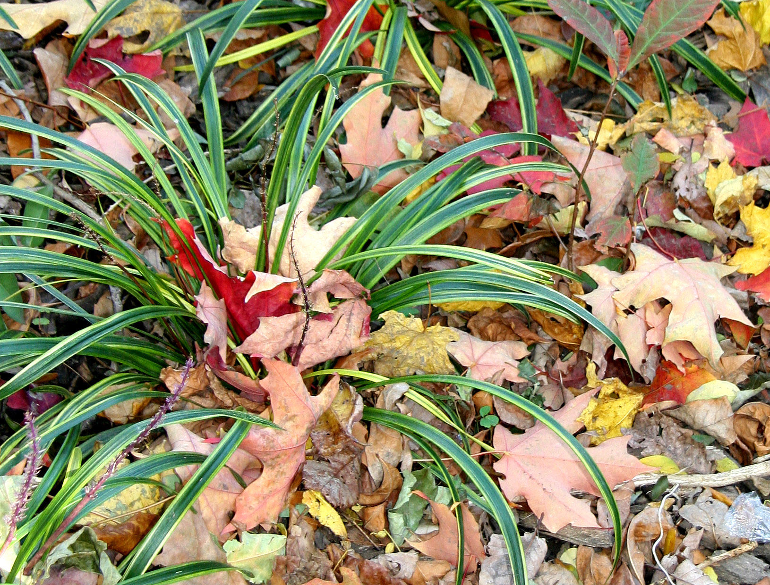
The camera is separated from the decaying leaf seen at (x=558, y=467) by 56.1cm.
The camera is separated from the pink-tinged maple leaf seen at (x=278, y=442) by 53.7cm.
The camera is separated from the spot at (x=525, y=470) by 56.2cm.
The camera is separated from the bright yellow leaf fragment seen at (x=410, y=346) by 60.3cm.
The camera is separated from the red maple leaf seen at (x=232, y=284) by 54.8cm.
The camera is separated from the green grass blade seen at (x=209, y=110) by 64.0cm.
